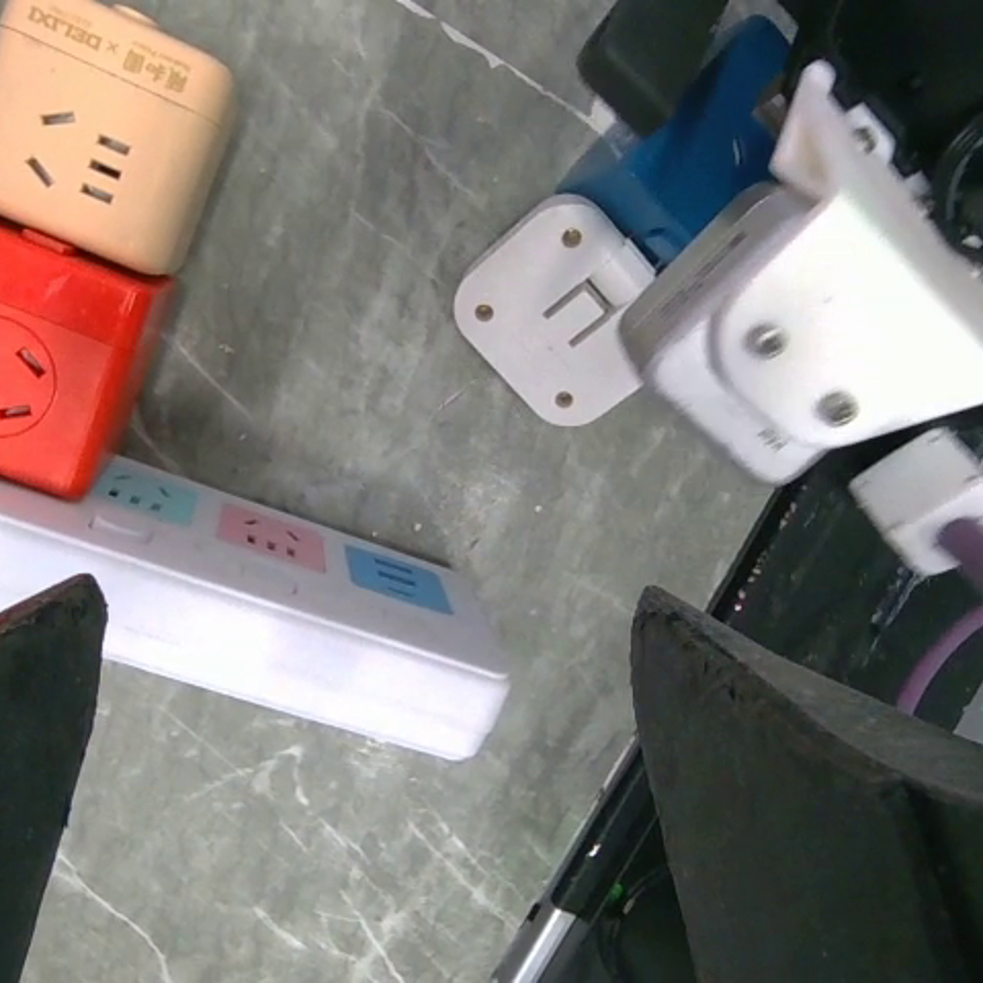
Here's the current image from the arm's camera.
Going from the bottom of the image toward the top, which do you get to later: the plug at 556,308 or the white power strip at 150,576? The plug
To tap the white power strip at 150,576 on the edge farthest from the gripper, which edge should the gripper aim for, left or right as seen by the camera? Left
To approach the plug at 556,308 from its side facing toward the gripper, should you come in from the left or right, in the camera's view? Left
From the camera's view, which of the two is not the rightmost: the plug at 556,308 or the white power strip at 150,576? The white power strip
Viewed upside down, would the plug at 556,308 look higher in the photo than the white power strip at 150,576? No
